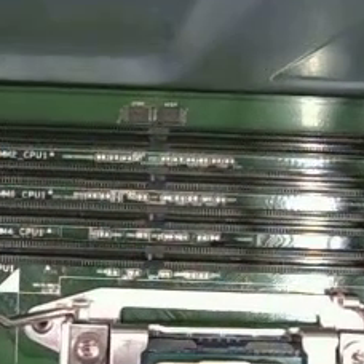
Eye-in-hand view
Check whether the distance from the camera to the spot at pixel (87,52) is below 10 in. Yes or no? yes
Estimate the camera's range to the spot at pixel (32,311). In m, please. 0.162
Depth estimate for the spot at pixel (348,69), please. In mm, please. 156
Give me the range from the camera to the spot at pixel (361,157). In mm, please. 177
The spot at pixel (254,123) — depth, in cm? 17.3
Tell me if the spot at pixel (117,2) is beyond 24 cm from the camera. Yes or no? no
